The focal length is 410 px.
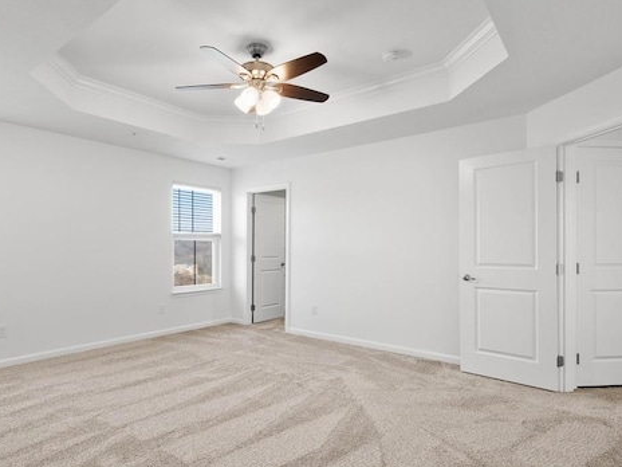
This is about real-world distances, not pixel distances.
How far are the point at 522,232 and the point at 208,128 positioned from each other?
358cm

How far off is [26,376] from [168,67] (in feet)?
10.3

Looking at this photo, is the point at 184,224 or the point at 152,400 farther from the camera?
the point at 184,224

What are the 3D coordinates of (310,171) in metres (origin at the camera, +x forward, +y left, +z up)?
(5.69, 0.03, 0.86)

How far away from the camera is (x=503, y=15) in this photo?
8.12ft

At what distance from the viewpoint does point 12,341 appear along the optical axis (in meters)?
3.88

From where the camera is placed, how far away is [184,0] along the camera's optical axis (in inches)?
101

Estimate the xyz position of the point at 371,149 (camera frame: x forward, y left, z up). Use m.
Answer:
(5.16, -0.72, 1.03)

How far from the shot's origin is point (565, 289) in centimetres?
380

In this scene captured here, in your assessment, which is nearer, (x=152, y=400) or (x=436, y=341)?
(x=152, y=400)

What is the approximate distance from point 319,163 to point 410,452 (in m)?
3.88

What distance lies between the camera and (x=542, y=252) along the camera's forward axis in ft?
12.6

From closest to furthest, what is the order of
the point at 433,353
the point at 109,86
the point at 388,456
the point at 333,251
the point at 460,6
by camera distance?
the point at 388,456 → the point at 460,6 → the point at 109,86 → the point at 433,353 → the point at 333,251

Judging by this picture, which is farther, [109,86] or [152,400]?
[109,86]

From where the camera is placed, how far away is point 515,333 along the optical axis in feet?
12.9

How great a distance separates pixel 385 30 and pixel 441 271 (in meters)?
2.59

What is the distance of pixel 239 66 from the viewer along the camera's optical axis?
2.94 meters

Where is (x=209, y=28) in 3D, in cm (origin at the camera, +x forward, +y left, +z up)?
(293, 74, 148)

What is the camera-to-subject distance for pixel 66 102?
348cm

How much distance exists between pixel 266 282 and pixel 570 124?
4.52m

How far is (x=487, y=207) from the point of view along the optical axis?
4.13 meters

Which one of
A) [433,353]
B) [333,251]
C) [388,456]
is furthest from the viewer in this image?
[333,251]

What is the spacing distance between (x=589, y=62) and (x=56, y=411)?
14.8 ft
